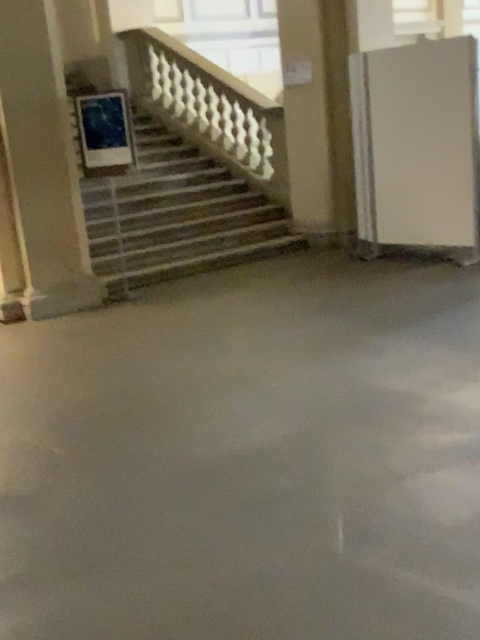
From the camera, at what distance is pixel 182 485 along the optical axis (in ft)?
13.8

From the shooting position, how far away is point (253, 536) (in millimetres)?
3617

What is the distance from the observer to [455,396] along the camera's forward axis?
5.00m

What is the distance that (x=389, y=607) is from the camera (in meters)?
3.01

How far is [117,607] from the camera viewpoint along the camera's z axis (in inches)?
125

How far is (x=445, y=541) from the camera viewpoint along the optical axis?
3.43m

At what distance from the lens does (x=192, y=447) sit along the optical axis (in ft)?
15.3
